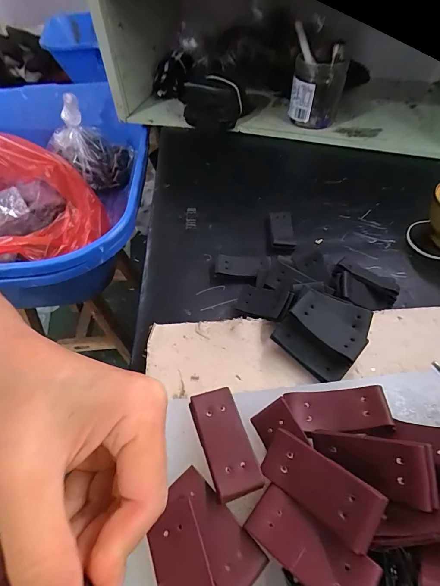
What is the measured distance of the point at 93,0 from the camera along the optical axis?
477 mm

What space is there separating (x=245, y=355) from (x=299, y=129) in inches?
18.00

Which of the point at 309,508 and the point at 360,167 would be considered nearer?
the point at 309,508

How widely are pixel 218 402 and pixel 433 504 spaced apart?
0.122m

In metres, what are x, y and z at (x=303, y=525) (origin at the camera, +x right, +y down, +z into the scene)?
(0.043, 0.119, 0.170)

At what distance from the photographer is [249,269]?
1.184 feet

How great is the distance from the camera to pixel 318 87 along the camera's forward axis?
1.845ft

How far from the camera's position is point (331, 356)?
0.836 feet

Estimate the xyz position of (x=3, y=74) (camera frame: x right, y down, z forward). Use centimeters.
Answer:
(-139.4, -140.8, 214.3)

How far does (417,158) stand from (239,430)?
0.550 m

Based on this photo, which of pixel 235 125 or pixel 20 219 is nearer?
pixel 20 219

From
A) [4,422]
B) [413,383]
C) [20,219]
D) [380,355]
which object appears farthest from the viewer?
[20,219]

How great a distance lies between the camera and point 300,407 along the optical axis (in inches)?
8.52

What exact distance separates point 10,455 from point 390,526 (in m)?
0.167

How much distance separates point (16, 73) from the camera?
2.087 m

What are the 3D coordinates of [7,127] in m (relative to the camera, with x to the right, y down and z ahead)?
(-0.507, -0.397, 0.795)

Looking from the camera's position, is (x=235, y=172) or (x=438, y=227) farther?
(x=235, y=172)

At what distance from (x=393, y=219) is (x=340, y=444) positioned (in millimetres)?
342

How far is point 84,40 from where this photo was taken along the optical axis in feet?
5.039

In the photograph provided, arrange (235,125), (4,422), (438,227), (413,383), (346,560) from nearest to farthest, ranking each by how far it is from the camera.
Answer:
(4,422)
(346,560)
(413,383)
(438,227)
(235,125)

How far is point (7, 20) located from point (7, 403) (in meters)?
2.790

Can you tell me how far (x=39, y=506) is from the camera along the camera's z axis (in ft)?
0.371

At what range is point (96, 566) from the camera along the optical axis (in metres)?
0.120
